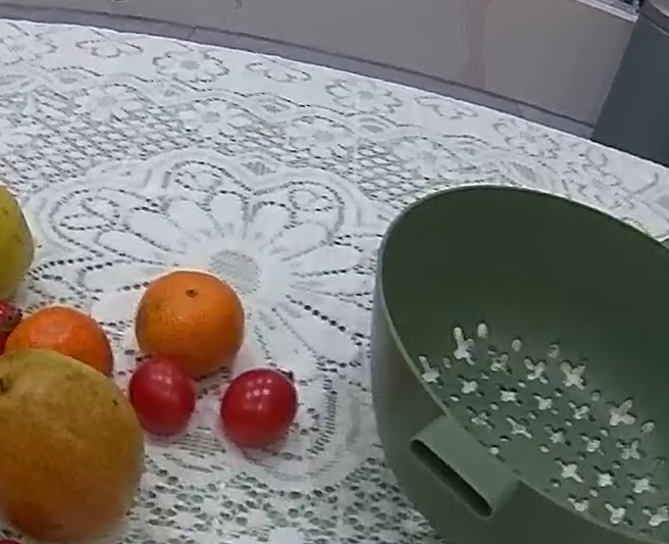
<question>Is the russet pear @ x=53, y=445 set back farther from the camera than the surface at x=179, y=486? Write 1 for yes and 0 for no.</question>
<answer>0</answer>
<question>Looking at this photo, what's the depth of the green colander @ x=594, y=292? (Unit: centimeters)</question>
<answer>38.0 cm</answer>
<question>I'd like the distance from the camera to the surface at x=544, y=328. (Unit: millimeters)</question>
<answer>391 mm</answer>
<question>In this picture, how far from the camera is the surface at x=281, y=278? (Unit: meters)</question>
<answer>0.401 m</answer>
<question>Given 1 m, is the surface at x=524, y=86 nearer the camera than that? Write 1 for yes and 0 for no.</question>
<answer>0</answer>
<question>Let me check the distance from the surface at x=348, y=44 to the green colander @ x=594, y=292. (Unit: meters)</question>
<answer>1.535 m</answer>
